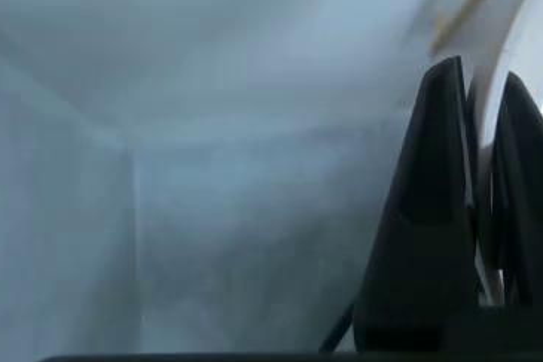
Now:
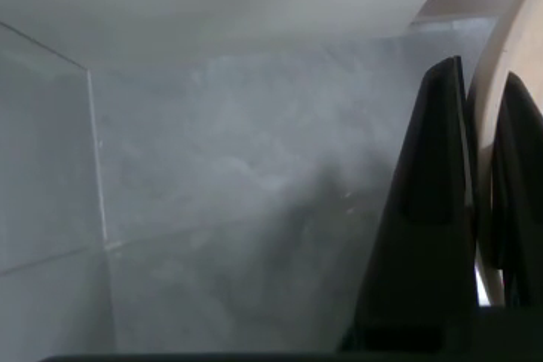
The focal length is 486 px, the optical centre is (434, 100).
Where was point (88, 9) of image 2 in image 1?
[157, 116]
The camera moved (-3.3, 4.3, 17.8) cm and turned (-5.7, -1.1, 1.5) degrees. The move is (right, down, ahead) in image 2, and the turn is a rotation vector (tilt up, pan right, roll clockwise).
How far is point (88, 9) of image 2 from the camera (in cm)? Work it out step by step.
Same point in image 1: (157, 116)
Lens distortion: small
Corrected for the turn = (157, 116) rotated by (5.7, 1.1, -1.5) degrees = (169, 75)
Shift in x = 169 - 88 = 81 px
Pixels from centre = 169 - 434 = -265 px
Depth = (focal length * move right - pixels from centre * move ahead) / shift = (486 * (-3.3) - (-265) * 17.8) / 81 = (-1603.8 - (-4717)) / 81 = 3113.2 / 81 = 38.4 cm
